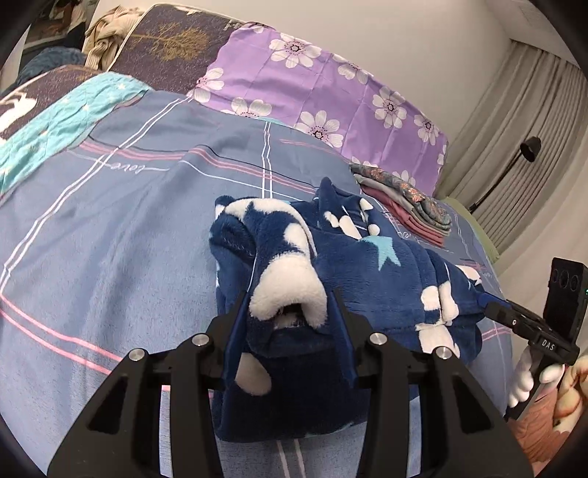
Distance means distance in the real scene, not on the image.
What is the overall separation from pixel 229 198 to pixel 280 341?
0.18m

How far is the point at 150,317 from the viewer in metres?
0.15

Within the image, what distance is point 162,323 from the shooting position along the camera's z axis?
150 millimetres

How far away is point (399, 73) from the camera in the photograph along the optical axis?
0.93m

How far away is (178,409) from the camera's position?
4.3 cm

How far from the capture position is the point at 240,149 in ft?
1.44

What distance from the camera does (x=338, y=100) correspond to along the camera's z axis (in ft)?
3.00

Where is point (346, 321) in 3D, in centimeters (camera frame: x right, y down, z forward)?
(2.3, 3.4, 8.9)

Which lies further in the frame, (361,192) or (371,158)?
(371,158)

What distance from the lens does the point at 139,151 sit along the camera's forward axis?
316 mm

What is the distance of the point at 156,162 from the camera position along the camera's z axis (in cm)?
30.7

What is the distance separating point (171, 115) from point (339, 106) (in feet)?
2.58

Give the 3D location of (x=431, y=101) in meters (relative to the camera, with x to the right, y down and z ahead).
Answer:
(0.916, -0.902, 1.055)

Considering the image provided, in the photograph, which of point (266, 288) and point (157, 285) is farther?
point (157, 285)

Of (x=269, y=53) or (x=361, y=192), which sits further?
(x=269, y=53)

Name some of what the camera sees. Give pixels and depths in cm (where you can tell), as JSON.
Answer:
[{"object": "bedspread", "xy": [110, 228], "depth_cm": 17.8}, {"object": "fleece garment", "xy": [368, 265]}]

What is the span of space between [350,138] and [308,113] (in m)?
0.24

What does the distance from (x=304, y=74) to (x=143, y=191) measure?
957mm
